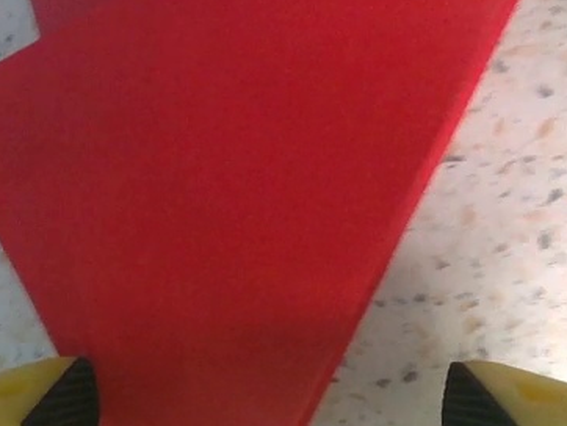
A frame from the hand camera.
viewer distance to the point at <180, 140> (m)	0.111
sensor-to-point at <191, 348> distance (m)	0.111
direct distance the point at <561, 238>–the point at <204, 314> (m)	0.066
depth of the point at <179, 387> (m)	0.111
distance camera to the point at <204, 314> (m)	0.111
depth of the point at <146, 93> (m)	0.111
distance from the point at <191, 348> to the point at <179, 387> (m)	0.007
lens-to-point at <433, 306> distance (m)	0.112
